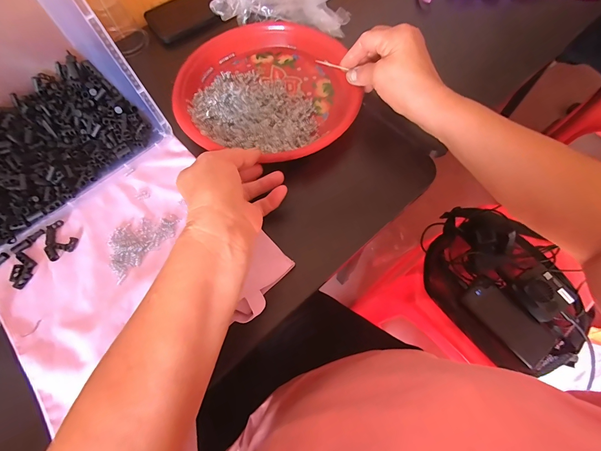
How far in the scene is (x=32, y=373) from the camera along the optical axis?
296 millimetres

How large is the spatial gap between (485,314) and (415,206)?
656 mm

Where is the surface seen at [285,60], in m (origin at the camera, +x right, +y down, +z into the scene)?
(-0.021, -0.240, 0.454)

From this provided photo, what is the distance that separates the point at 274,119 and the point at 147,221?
0.196 m

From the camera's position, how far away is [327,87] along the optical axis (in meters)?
0.428

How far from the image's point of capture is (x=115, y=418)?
0.185 metres

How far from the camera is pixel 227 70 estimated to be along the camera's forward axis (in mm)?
452

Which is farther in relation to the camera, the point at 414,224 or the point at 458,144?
the point at 414,224

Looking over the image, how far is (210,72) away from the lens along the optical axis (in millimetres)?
449

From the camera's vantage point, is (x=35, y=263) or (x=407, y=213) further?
(x=407, y=213)

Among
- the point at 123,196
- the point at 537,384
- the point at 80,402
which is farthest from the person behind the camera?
the point at 123,196

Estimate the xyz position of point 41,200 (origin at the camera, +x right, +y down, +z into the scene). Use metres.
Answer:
(-0.298, -0.029, 0.359)

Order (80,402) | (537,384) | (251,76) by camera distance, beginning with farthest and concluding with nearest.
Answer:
(251,76), (537,384), (80,402)

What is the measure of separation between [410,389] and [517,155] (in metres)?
0.243

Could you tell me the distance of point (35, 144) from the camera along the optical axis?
1.242 ft

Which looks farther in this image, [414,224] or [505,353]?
[414,224]

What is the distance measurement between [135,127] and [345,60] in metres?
0.277

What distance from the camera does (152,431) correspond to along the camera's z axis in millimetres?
191

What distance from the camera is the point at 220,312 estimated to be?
234 millimetres

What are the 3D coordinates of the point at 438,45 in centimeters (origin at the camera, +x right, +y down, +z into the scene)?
(23.6, -30.7, 53.1)

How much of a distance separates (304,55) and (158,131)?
0.767ft

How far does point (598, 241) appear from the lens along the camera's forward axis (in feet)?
0.930

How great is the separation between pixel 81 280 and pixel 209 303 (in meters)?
0.206
